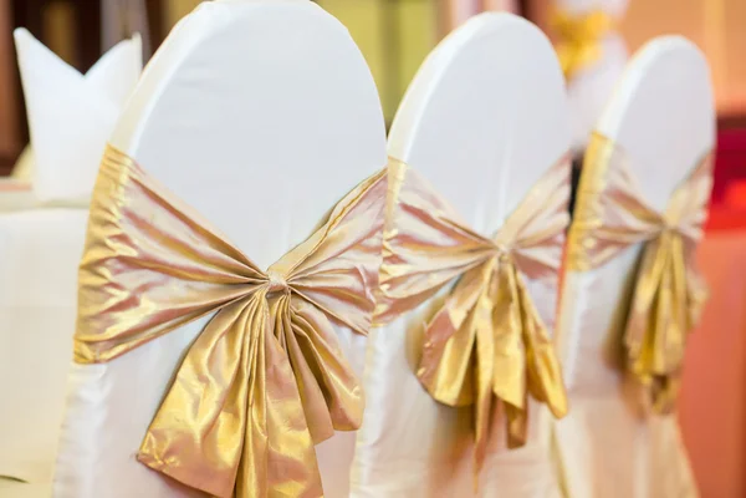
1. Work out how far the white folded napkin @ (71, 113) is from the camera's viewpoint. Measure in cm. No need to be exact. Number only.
170
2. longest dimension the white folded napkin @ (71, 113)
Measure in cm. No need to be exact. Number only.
22
